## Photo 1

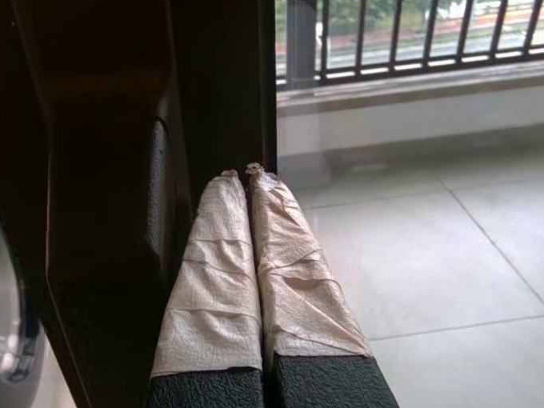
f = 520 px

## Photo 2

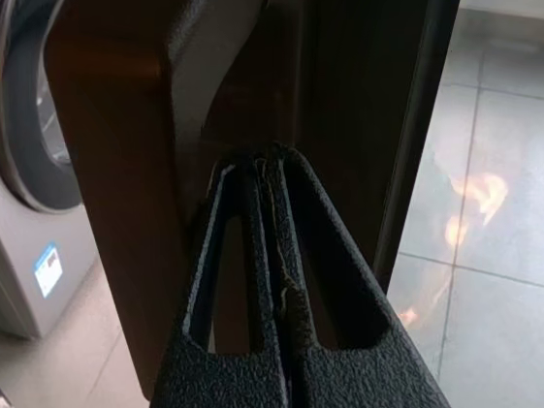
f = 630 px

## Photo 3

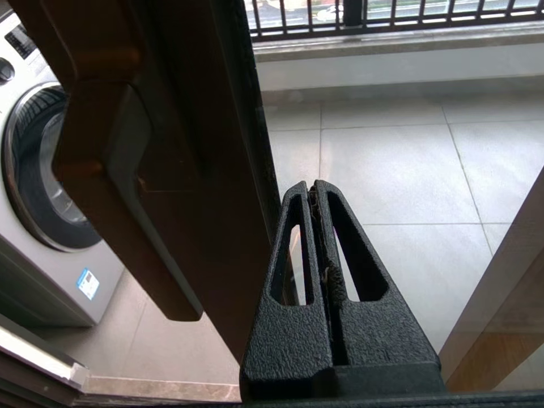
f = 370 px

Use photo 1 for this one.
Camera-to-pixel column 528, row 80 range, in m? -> 2.08 metres
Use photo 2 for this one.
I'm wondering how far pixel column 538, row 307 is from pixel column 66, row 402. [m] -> 0.93 metres
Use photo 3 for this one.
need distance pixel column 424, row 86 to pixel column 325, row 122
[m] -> 0.56 metres
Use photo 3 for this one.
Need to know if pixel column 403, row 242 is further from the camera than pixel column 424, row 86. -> No
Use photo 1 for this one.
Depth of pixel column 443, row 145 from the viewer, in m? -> 2.12 metres
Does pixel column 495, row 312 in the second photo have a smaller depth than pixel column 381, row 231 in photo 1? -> Yes
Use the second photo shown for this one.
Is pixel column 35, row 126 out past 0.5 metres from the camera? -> Yes
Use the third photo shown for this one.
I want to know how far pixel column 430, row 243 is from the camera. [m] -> 1.31 metres
